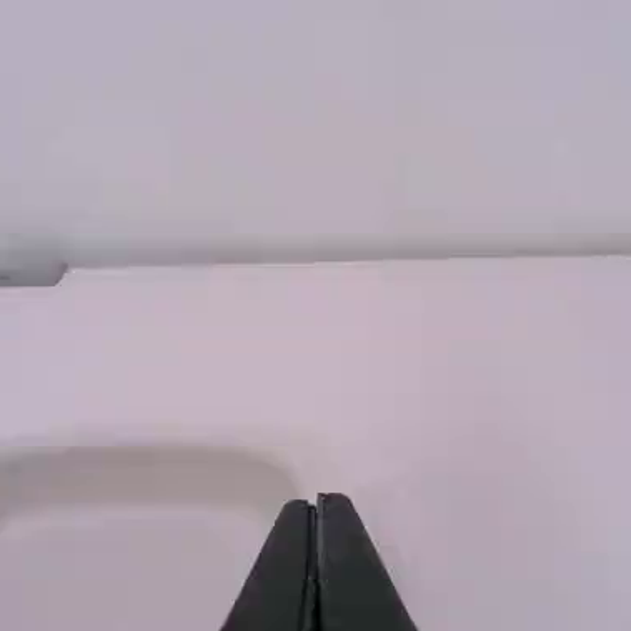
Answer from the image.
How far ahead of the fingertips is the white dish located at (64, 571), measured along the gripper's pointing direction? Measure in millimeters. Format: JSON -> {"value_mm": 145}
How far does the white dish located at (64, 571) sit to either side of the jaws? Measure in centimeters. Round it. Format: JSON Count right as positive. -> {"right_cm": -12}
